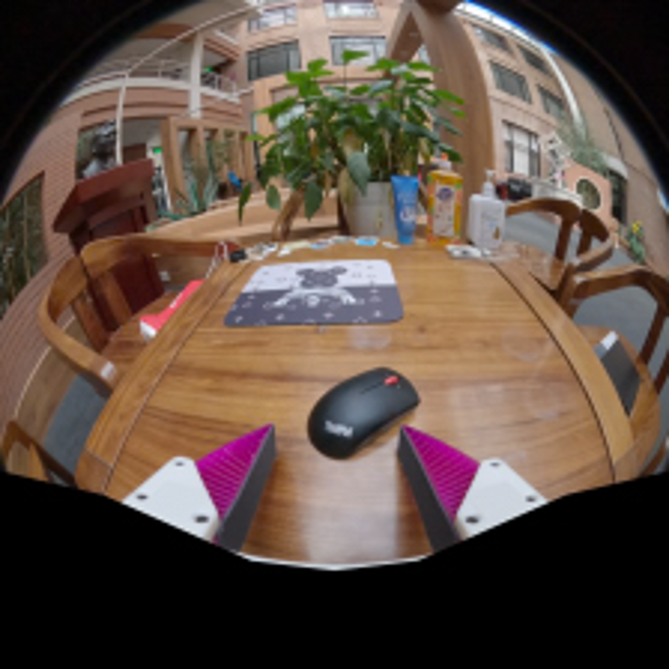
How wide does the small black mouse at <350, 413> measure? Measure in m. about 0.046m
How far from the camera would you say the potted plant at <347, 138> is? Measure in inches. about 29.5in
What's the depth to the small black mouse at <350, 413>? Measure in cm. about 19.3cm
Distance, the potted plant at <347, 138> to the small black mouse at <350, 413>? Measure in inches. about 37.3in
